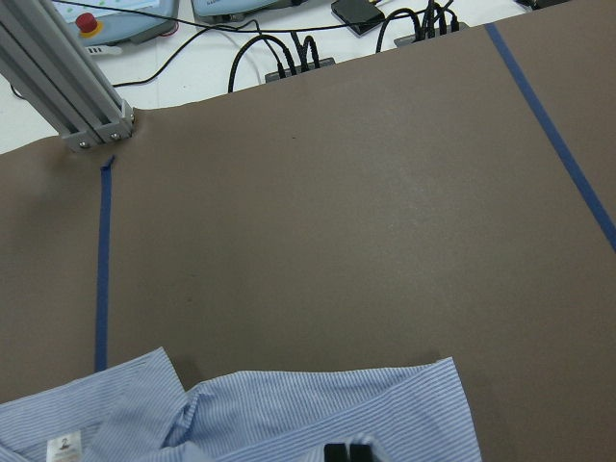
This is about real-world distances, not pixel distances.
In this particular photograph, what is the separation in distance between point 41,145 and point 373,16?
0.452 meters

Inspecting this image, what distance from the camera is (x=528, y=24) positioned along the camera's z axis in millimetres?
439

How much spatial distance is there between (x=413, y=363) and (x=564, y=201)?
175 mm

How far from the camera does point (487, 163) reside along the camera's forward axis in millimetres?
374

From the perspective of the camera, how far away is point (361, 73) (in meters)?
0.444

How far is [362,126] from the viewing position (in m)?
0.413

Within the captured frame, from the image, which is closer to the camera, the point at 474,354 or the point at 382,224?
the point at 474,354

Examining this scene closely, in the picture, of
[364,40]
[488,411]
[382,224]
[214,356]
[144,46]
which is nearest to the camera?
[488,411]

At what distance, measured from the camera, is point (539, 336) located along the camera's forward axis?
11.96 inches

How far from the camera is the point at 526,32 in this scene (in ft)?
1.427

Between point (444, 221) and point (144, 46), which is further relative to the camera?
point (144, 46)

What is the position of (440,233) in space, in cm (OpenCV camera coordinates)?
(10.3, 0.3, 35.1)

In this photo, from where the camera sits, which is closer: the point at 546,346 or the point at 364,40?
the point at 546,346

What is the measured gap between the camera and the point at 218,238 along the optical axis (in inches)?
15.00

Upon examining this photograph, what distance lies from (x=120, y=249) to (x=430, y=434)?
0.288 metres

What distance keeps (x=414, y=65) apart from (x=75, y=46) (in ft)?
1.000

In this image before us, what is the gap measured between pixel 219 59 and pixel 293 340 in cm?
47.0

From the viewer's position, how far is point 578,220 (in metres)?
0.338

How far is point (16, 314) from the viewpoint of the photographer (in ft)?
1.235

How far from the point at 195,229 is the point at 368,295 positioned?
0.161m

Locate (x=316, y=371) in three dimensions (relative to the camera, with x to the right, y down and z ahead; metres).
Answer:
(0.005, 0.101, 0.317)

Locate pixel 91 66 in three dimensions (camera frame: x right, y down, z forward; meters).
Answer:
(-0.190, -0.142, 0.389)

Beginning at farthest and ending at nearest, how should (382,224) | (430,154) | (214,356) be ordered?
(430,154) → (382,224) → (214,356)
